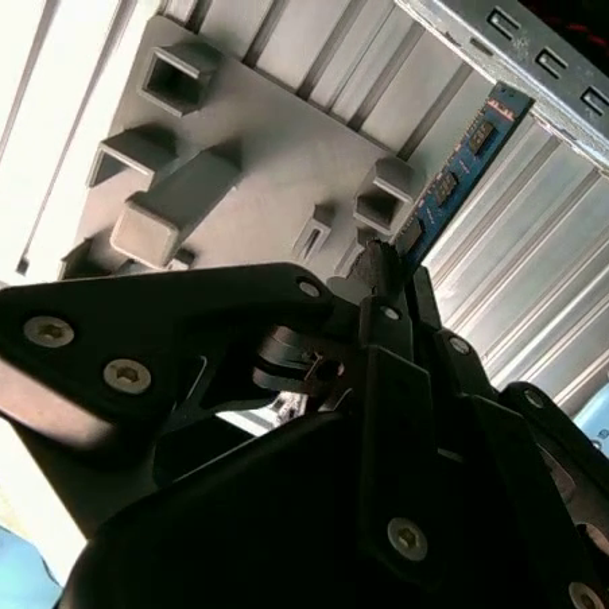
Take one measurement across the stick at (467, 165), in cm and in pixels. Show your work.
Actual span ~ 5.3 cm
Opposite edges: (408, 257), (515, 91)
Apparent span = sqrt((515 - 408)**2 + (257 - 91)**2) = 197 px
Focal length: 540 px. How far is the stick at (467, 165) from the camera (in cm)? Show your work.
Depth = focal length * actual span / apparent span = 540 * 5.3 / 197 = 14.5 cm
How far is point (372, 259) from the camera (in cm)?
15.8
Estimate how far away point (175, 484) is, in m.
0.068
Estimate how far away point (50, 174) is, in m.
0.387
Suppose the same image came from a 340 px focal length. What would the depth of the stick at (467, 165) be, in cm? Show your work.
Depth = focal length * actual span / apparent span = 340 * 5.3 / 197 = 9.1 cm
